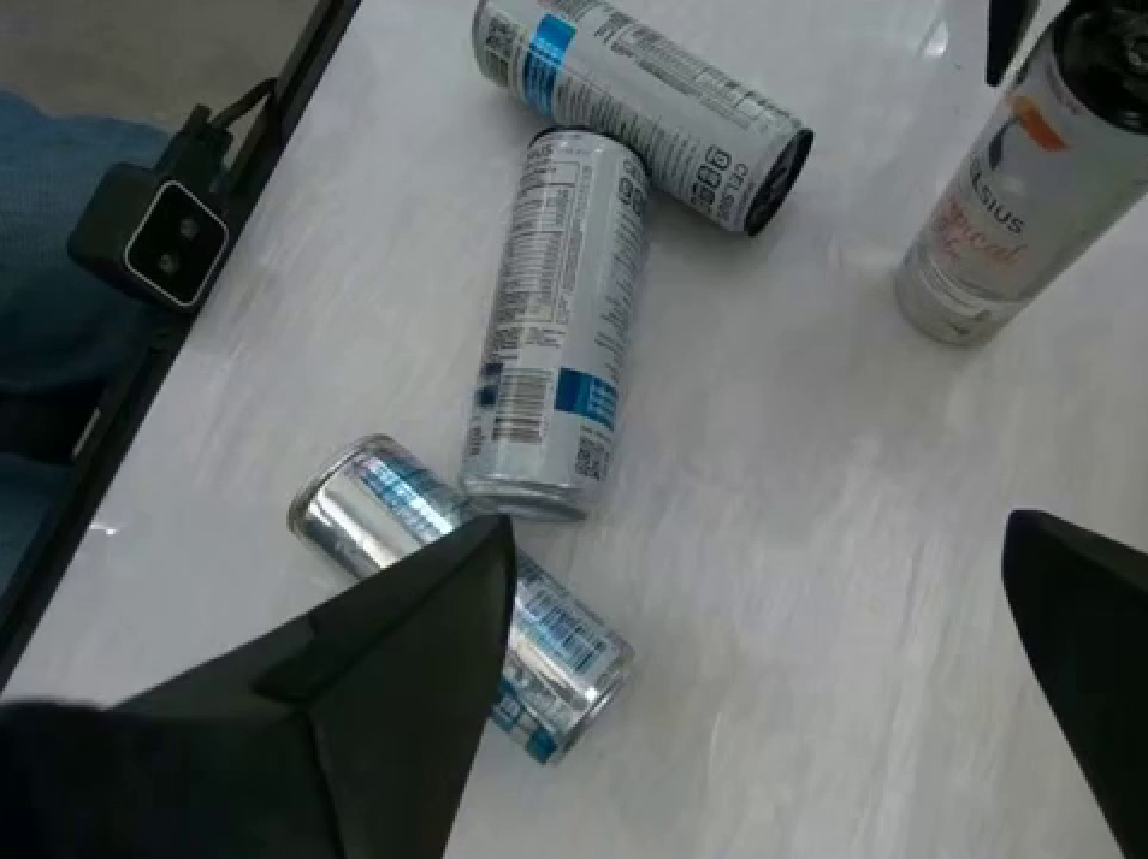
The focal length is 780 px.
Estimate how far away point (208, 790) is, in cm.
4.8
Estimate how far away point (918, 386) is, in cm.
35.9
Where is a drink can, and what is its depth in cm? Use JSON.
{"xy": [1127, 85], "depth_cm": 21.9}
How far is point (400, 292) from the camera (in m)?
0.365
